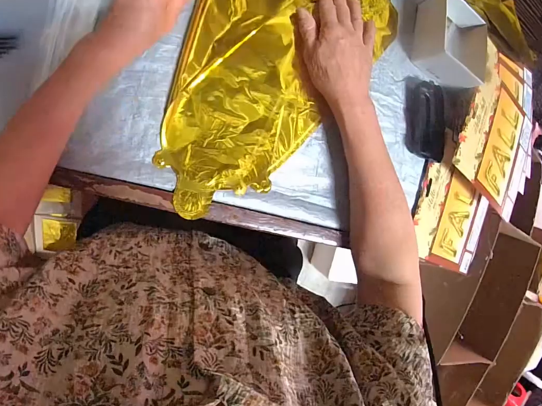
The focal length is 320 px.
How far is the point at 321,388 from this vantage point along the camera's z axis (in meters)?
0.24

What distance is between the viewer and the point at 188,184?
34.2cm

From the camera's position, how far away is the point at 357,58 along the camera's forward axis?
0.35 m

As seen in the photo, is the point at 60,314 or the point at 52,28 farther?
the point at 52,28

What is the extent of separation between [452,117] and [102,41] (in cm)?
47.2

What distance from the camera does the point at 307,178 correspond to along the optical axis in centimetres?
39.0

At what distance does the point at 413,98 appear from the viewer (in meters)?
0.42

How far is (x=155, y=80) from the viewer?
0.33 metres

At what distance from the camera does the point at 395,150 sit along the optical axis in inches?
16.61

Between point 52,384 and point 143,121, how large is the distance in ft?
0.92

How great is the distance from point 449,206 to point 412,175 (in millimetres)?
86

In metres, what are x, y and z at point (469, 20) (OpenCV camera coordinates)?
(0.329, -0.272, 0.368)

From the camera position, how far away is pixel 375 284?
348mm

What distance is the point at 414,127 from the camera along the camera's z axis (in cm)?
42.0

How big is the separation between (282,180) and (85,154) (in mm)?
228

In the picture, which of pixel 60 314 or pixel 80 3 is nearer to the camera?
pixel 60 314

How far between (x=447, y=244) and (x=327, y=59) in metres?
0.33

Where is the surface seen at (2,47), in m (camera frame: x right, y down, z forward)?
(-0.299, -0.192, 0.245)

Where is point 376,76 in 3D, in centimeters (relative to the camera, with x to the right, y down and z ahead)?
(15.3, -17.0, 40.3)

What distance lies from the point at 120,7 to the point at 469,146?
46.0cm
